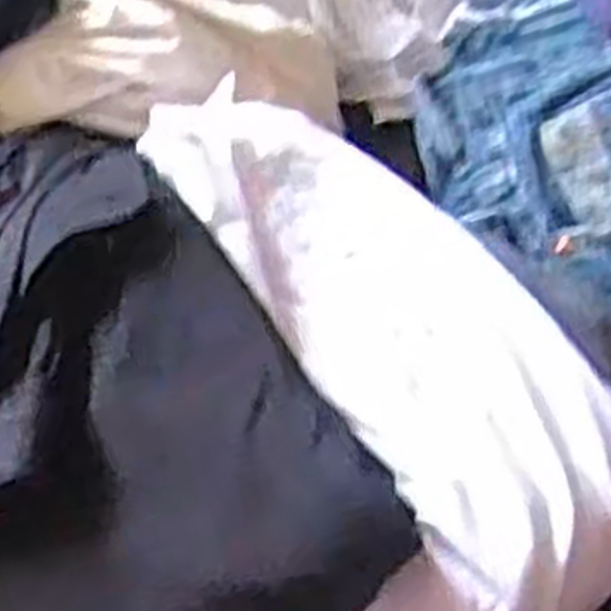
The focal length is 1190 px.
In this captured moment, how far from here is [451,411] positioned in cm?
49.1

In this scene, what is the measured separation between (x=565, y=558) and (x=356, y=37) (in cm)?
31.2

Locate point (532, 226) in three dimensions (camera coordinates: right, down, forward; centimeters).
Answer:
(10.6, -3.5, 58.0)

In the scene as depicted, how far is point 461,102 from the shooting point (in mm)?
613

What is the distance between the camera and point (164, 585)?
0.457 m

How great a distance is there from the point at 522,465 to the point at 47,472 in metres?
0.193

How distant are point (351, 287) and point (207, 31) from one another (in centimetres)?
18.0

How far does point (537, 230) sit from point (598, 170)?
37mm

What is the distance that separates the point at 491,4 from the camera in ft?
2.102

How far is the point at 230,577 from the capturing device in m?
0.445

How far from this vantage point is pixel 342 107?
66.1 centimetres

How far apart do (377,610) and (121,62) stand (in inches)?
11.70

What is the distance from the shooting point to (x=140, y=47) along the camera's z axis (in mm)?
594

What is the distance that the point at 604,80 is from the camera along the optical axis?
57.1 cm

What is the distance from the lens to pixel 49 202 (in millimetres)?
517

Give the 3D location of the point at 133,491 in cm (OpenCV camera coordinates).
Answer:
(-6.8, 7.4, 46.6)

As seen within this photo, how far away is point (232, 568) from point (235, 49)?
0.297 m

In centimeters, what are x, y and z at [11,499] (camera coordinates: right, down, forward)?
(-12.1, 7.9, 47.6)
